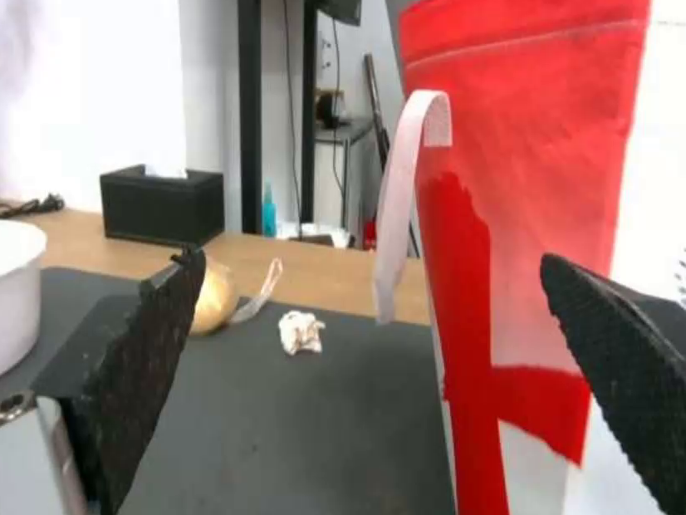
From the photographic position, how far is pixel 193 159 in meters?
0.90

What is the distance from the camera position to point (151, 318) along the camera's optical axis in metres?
0.09

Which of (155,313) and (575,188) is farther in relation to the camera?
(575,188)

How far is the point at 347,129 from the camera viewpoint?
2.17 metres

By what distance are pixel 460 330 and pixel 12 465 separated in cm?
20.6

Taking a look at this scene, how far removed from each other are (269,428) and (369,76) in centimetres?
265.0

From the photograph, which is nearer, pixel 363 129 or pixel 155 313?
pixel 155 313

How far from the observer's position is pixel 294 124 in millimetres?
1383

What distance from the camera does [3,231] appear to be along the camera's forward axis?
51.6 cm

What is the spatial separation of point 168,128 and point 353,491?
29.05 inches

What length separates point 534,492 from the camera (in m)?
0.19

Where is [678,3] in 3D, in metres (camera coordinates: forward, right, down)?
(0.147, 0.122, -0.069)

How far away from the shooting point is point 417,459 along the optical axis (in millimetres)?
370

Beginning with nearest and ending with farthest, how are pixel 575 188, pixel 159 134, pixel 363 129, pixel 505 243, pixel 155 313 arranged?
1. pixel 155 313
2. pixel 575 188
3. pixel 505 243
4. pixel 159 134
5. pixel 363 129

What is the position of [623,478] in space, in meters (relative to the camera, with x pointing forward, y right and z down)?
(0.171, 0.120, 0.071)

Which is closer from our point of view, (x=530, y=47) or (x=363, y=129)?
(x=530, y=47)

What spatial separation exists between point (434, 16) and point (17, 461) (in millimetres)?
231

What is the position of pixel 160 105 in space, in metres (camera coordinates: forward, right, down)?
(0.851, -0.386, -0.241)

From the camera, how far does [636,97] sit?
0.508 feet

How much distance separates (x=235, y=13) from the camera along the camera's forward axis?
39.67 inches

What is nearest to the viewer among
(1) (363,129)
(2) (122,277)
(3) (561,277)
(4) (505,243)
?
(3) (561,277)

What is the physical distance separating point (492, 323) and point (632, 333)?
120 millimetres

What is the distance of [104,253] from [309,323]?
0.45 metres
